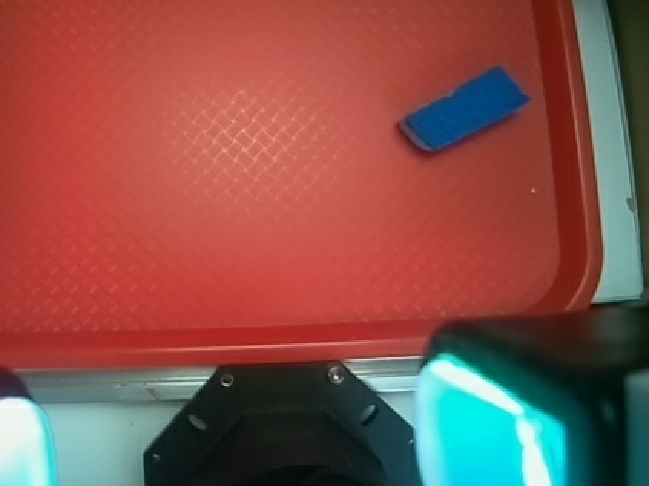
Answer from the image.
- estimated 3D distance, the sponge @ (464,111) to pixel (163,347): 22.6 cm
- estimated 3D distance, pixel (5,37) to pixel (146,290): 17.9 cm
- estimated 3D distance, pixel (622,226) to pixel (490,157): 10.4 cm
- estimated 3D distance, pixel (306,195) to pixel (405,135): 7.2 cm
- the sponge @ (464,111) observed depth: 31.7 cm
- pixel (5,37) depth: 27.3 cm
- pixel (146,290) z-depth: 28.3 cm
